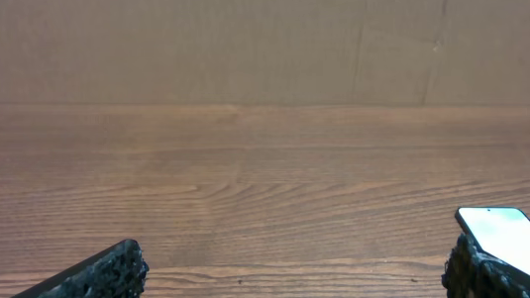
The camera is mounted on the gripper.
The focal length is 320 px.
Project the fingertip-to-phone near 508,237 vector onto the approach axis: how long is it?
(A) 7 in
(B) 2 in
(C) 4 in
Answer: (A)
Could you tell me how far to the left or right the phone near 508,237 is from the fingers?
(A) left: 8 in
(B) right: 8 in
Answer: (B)
